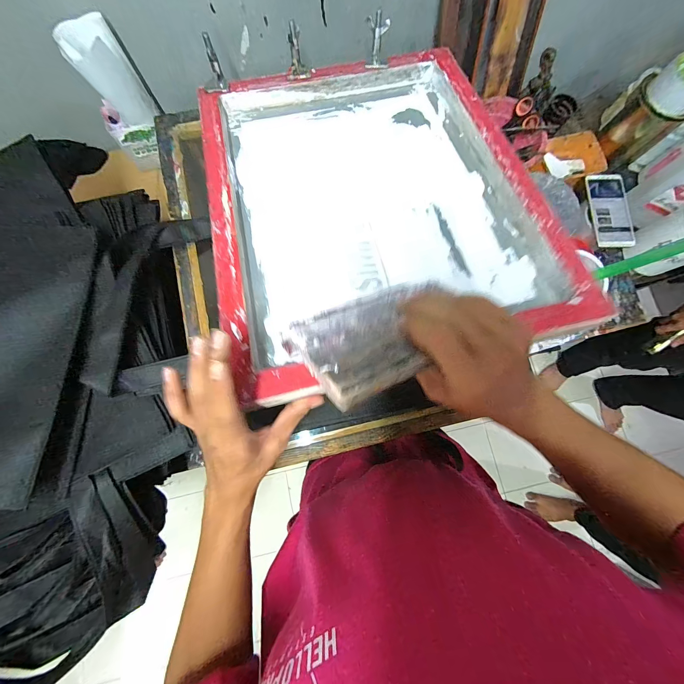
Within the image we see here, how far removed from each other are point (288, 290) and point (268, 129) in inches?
11.76

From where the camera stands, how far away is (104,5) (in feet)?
1.581

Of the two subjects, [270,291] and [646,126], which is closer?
[270,291]

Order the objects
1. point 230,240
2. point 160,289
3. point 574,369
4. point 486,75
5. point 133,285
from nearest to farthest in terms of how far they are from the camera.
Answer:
point 230,240
point 133,285
point 160,289
point 486,75
point 574,369

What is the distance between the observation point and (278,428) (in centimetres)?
29.5

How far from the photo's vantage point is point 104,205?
424 millimetres

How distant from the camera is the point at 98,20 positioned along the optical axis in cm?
43.9

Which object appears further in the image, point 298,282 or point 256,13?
point 256,13

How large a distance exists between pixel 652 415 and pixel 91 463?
2.055 m

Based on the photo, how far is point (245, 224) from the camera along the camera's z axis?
405 mm

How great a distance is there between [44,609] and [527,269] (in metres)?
0.685

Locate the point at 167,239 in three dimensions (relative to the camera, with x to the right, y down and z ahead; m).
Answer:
(-0.253, -0.148, 0.434)

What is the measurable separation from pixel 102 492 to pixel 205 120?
529 mm

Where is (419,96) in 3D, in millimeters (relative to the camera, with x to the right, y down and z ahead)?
(127, -405, 495)

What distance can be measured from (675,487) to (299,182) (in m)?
0.529

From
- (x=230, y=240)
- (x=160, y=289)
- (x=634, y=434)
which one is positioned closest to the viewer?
(x=230, y=240)

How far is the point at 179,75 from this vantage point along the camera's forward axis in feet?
1.807

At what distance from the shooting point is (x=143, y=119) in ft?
1.838

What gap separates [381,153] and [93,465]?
1.930ft

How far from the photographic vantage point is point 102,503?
0.382 m

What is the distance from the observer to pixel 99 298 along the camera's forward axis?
15.25 inches

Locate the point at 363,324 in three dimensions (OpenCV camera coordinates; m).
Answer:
(0.017, -0.014, 0.246)

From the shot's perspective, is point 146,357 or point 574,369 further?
point 574,369
